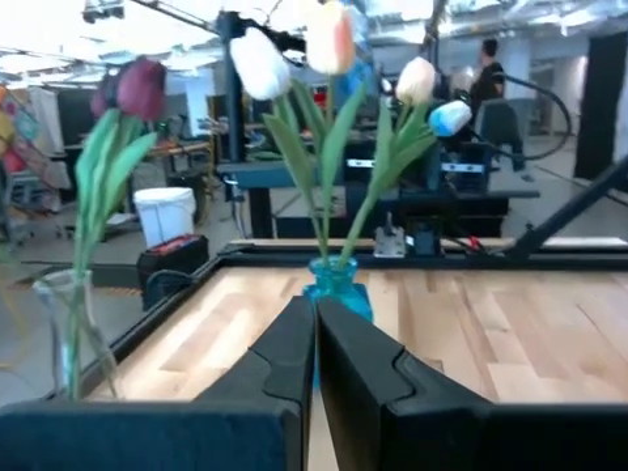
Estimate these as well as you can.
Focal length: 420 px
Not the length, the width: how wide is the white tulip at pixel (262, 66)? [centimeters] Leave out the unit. 3.0
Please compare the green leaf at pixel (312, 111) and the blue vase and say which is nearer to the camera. green leaf
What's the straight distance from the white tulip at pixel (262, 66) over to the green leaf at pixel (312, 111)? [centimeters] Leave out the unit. 5.8
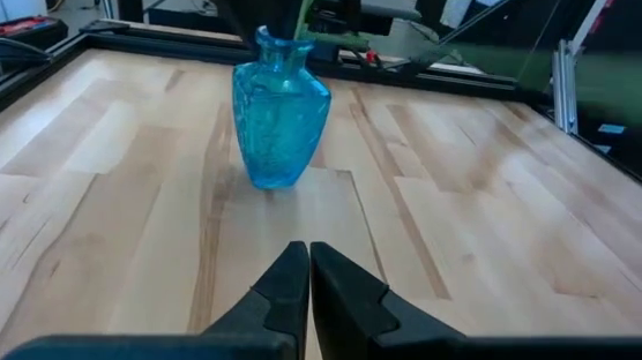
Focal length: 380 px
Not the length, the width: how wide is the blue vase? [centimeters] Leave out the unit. 7.3
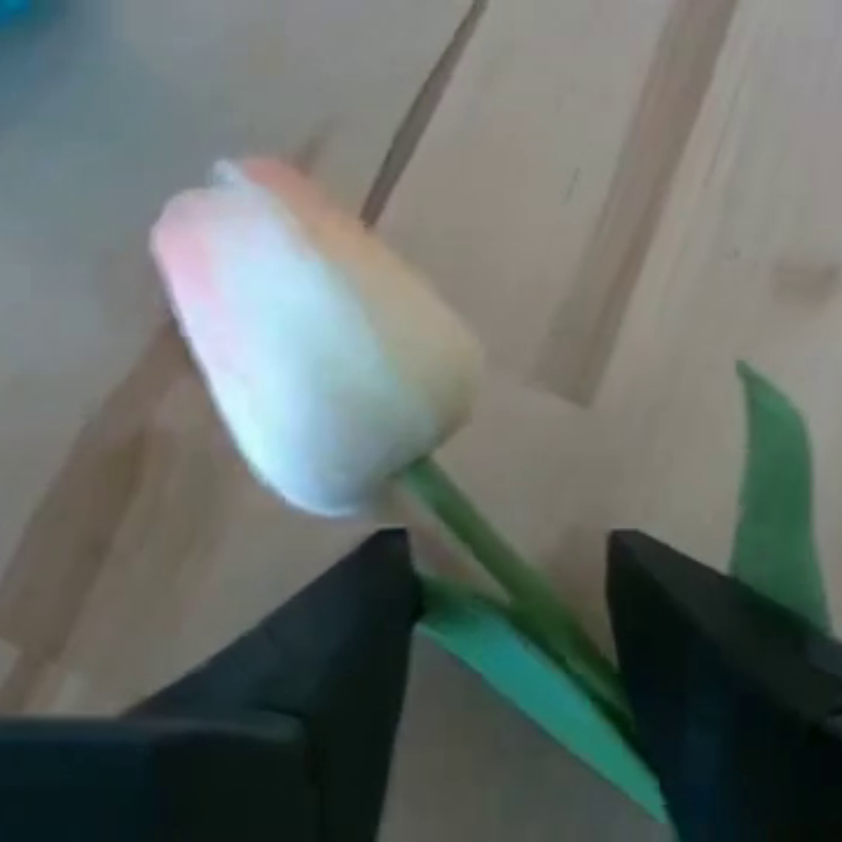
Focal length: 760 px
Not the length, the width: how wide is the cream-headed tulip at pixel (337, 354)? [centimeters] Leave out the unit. 2.6
